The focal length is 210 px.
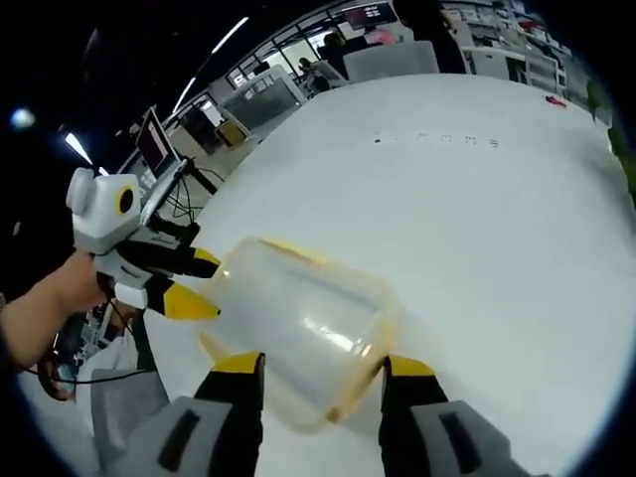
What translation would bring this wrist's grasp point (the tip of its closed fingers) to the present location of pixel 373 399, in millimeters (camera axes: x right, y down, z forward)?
(35, 70, 14)

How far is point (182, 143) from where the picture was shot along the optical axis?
13.000 ft

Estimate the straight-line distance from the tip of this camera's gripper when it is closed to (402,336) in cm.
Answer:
7.3

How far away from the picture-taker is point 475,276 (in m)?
0.154

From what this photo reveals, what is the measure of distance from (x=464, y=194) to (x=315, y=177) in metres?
0.249

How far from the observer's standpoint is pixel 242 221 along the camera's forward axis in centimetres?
39.6

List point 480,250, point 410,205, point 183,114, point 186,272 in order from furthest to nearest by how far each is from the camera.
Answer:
1. point 183,114
2. point 410,205
3. point 186,272
4. point 480,250

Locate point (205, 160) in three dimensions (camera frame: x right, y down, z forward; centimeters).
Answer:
(-297.9, -241.8, 450.3)

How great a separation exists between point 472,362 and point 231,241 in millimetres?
405

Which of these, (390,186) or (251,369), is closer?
(251,369)

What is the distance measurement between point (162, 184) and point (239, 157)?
3.370 meters

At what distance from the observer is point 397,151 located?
298mm

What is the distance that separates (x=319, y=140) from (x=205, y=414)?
1.692 feet

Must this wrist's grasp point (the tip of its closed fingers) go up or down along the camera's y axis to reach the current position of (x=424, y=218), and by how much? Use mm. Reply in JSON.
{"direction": "up", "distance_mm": 95}

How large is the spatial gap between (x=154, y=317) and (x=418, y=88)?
979 millimetres

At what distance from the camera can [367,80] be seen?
2.191 ft

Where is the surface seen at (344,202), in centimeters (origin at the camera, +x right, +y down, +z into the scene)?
(3.5, -7.1, 28.7)

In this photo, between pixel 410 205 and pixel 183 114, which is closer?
pixel 410 205

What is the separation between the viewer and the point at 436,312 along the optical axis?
0.518ft

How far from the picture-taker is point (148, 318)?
1.379 feet

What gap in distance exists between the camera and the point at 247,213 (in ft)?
1.323

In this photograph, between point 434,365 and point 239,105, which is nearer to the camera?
point 434,365

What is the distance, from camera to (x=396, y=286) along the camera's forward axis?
0.622 feet

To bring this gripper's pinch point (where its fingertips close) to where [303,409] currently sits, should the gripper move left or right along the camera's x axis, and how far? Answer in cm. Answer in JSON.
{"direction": "left", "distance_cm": 2.6}

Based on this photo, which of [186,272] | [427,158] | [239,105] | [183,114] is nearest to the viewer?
[186,272]

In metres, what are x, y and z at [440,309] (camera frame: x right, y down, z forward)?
(0.107, 0.050, 0.157)

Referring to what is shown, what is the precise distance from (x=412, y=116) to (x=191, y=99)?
625.5 cm
